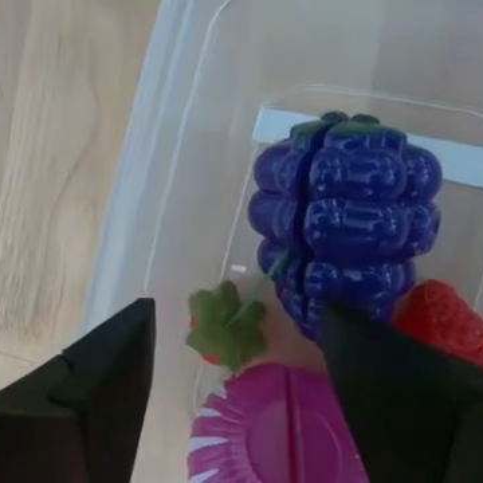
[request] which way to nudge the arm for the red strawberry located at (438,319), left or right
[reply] right
